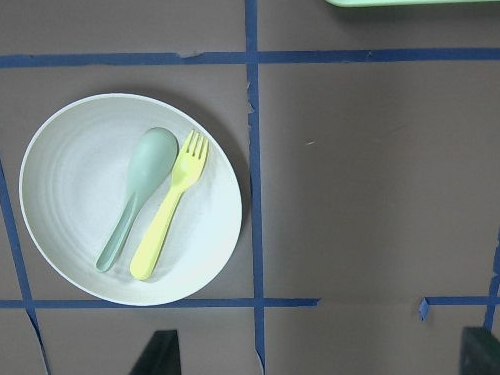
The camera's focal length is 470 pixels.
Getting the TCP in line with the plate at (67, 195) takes 22.0 cm to the left and 0.8 cm up.
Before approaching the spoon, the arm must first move 15.1 cm to the left and 1.3 cm up.
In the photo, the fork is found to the left of the gripper.
